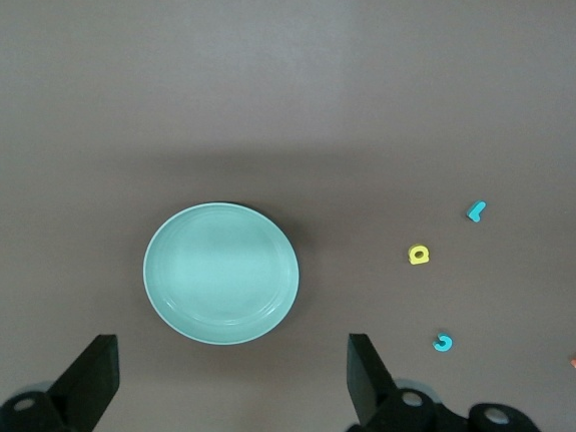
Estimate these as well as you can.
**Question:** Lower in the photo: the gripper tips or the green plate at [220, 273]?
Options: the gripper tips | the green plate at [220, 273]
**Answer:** the gripper tips

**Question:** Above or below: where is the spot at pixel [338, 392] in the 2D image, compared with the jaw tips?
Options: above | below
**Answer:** below

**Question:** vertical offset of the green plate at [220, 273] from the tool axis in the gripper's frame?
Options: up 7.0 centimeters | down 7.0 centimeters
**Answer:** down 7.0 centimeters

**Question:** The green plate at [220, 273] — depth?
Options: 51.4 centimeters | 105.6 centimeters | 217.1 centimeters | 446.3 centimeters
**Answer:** 51.4 centimeters

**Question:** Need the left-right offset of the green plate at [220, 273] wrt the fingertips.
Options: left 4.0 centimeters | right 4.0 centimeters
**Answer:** left 4.0 centimeters

